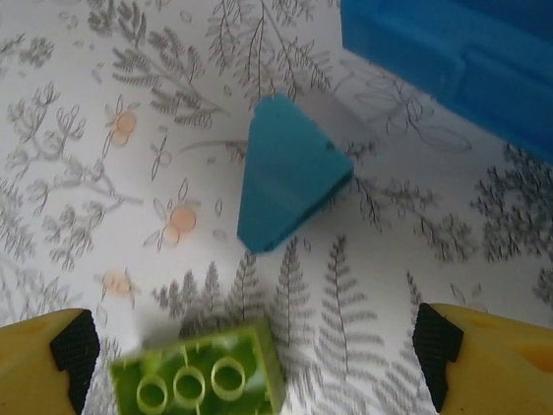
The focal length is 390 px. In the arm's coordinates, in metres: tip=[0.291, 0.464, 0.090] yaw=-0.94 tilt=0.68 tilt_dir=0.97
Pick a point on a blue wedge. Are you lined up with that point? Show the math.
Blue wedge: at (287, 174)
Spot straight below the gripper: (298, 295)
Offset right in the image ~ 0.003 m
Offset up in the image ~ 0.043 m
Image right, in the arm's axes = (cos(yaw), sin(yaw)) = (cos(-0.94), sin(-0.94)) = (0.590, -0.808)
Image up, in the arm's axes = (-sin(yaw), cos(yaw)) = (0.808, 0.590)
Move = offset right * image right + offset up * image up = 0.003 * (0.590, -0.808) + 0.043 * (0.808, 0.590) = (0.037, 0.023) m
Target = tip + move = (0.291, 0.464) + (0.037, 0.023) = (0.328, 0.487) m
Length of the move = sqrt(0.037**2 + 0.023**2) = 0.044 m
Lined up (within 0.02 m)? 0.044 >= 0.02, so no
